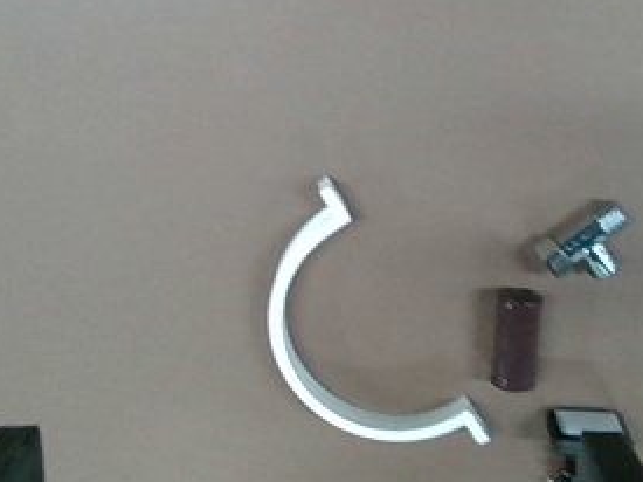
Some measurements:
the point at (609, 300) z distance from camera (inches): 23
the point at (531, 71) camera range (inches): 22
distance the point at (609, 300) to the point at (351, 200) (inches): 7
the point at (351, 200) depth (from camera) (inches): 23
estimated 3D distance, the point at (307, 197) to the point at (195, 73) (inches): 4
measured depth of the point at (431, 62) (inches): 22
